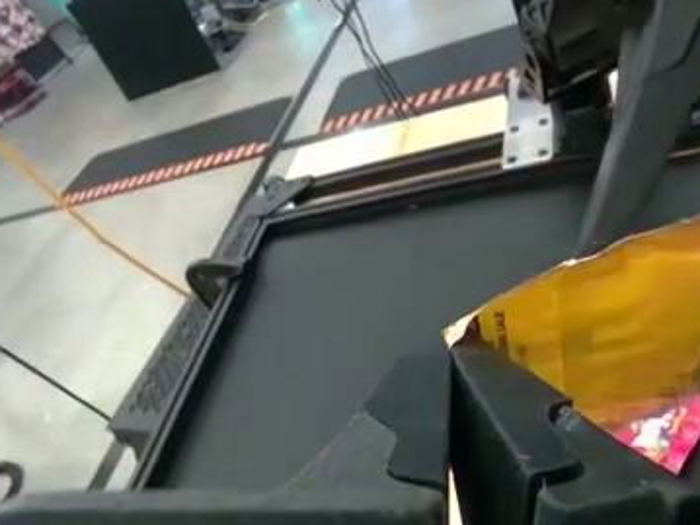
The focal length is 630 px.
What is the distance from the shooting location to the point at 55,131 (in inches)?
181.02

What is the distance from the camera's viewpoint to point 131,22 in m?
3.893

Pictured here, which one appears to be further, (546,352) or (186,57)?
(186,57)

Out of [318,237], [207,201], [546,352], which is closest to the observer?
[546,352]

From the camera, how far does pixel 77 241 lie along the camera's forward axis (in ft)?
10.134

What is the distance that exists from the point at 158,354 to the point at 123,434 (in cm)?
16.8

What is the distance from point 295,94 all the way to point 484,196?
273.0cm

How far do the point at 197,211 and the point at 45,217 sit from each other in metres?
1.209

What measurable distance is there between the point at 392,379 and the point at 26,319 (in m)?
2.990

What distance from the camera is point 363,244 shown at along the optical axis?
2.153 feet

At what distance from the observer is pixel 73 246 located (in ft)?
10.022

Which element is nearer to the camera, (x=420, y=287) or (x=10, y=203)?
(x=420, y=287)

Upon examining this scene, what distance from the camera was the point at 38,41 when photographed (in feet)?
17.439

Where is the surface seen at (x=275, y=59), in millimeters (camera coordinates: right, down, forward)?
(-431, -1191, 3724)

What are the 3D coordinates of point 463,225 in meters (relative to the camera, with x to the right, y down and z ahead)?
(0.110, -0.036, 0.609)

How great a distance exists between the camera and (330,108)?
9.579ft

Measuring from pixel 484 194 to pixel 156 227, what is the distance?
2406 millimetres

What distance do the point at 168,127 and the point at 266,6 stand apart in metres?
1.466

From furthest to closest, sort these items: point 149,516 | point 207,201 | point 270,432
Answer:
point 207,201
point 270,432
point 149,516

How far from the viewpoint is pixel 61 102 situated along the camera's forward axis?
512.0cm

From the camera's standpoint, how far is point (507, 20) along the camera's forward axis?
9.054ft

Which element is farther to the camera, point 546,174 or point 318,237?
point 318,237

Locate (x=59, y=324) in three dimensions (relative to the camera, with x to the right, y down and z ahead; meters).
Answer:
(-1.157, 0.248, 2.580)
